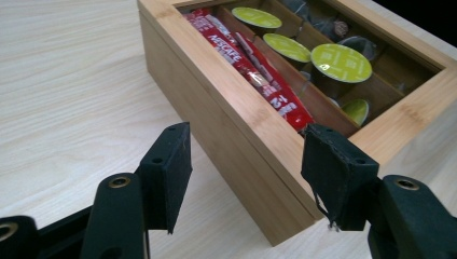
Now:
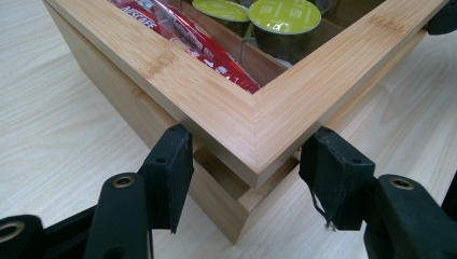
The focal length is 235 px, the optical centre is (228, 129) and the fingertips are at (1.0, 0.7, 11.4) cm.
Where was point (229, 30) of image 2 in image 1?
[293, 67]
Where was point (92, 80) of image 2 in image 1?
[157, 83]
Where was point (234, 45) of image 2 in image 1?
[296, 81]
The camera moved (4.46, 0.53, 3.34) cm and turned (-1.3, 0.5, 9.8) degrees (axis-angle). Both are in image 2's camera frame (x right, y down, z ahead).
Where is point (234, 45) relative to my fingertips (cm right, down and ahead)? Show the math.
Match in image 1: (296, 81)
Lens distortion: small
Corrected for the turn = (296, 81) rotated by (1.3, -0.5, -9.8) degrees = (285, 65)
Shift in x = 285 - 234 = 51 px
Pixels from centre = 285 - 228 = 57 px
Depth = (focal length · move right - pixels from centre · move ahead) / shift = (235 · 4.46 - 57 · 3.34) / 51 = (1048.1 - 190.38) / 51 = 857.72 / 51 = 16.8 cm
Right of the camera = (x - centre x) · depth / focal length = (234 - 228) · 16.8 / 235 = 0.4 cm
Down from the camera = (y - centre y) · depth / focal length = (45 - 129) · 16.8 / 235 = -6.0 cm
From the fingertips = (right, down, depth) - fingertips = (0.4, -6.0, 16.8) - (1.0, 0.7, 11.4) = (-0.6, -6.7, 5.4) cm
If I closed now, would that point be between the fingertips? no
